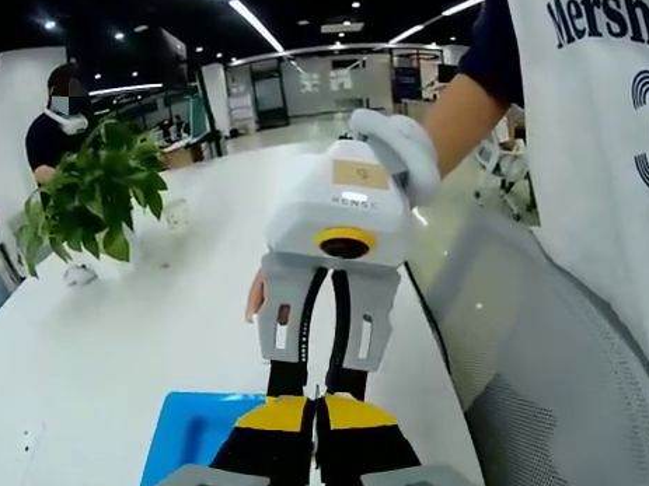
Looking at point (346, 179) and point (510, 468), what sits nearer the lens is point (346, 179).
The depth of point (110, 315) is 0.445 metres.
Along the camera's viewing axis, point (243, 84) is 5.406 metres out.
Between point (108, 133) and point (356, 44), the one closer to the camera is point (108, 133).
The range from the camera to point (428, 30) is 4.537 metres.
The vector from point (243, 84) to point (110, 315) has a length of 6.196 metres.
